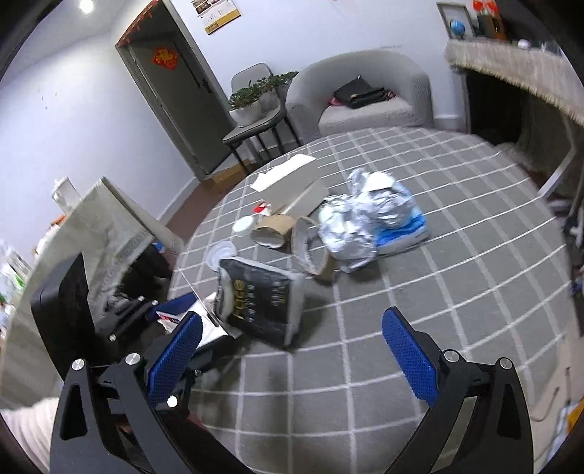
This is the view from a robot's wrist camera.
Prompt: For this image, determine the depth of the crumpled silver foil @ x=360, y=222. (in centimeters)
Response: Estimated at 15.2 centimeters.

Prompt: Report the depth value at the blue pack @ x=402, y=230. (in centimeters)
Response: 16.6 centimeters from the camera.

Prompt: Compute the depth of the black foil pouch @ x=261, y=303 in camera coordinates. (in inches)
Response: The camera is 6.0 inches from the black foil pouch @ x=261, y=303.

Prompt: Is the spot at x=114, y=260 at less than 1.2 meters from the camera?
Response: yes

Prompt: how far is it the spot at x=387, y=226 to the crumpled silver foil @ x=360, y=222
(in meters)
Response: Roughly 0.029 meters in a straight line.

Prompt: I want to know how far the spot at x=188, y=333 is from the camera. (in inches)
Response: I'd say 3.5 inches.

